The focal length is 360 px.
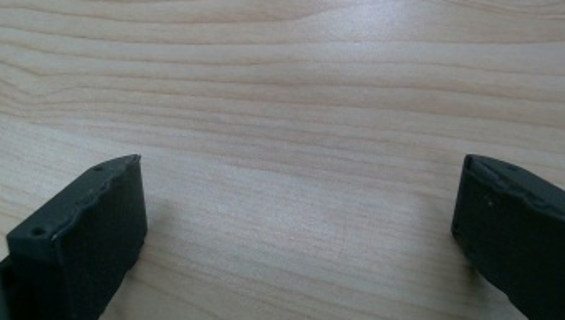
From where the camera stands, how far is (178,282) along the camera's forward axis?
95mm

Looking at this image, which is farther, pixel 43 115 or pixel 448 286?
pixel 43 115

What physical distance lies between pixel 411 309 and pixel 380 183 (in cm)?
3.5

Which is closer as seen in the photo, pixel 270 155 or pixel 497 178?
pixel 497 178

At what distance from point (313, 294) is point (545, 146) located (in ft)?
0.28

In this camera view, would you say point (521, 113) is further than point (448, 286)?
Yes

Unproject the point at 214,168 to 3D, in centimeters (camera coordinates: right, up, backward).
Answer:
(-2.1, -0.2, -10.9)

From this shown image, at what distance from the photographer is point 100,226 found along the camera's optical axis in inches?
2.65

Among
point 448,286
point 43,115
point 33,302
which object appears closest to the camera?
point 33,302

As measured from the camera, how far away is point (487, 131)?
0.384ft

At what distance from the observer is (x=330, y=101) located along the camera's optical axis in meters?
0.12

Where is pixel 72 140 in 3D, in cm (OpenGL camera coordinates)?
(-6.8, 0.6, -11.3)

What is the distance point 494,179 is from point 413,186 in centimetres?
3.3

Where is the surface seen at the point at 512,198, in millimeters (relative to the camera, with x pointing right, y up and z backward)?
(44, -7, -70)

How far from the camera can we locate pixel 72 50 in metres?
0.13

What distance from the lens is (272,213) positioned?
10.3 cm

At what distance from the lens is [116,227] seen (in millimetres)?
73

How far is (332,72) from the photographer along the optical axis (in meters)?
0.13

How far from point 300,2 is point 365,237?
0.10 metres

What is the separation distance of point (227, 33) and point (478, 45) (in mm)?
93

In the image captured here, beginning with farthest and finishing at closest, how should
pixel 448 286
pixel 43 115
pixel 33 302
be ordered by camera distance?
pixel 43 115, pixel 448 286, pixel 33 302

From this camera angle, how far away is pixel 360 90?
0.12 m

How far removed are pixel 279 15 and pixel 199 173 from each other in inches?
2.80
